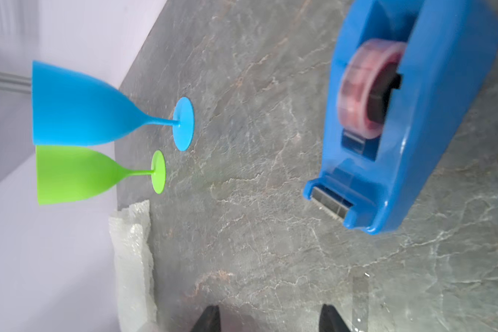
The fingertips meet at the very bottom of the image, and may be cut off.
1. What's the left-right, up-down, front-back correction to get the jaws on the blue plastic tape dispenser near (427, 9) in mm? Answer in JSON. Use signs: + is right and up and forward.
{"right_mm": 60, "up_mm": 100, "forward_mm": 51}
